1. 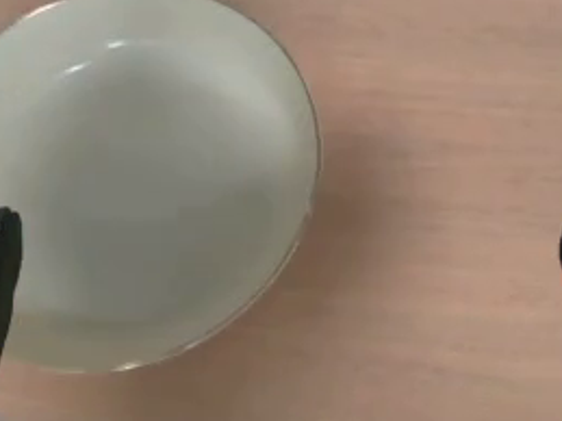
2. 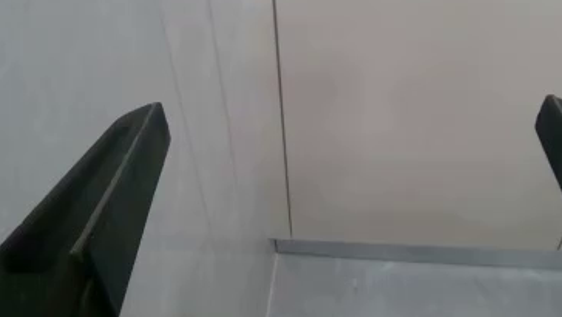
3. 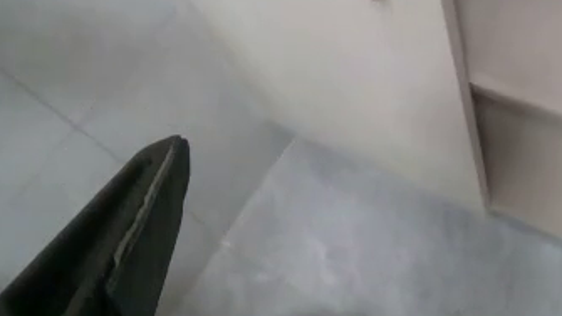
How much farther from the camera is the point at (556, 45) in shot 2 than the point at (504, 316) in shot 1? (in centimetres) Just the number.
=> 27.8
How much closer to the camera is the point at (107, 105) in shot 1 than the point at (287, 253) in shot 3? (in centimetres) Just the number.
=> 70.3
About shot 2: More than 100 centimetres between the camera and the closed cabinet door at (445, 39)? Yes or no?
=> No
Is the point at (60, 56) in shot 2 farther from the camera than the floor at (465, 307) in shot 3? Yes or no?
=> No
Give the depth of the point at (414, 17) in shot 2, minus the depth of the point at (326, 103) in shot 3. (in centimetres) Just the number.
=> -23.9
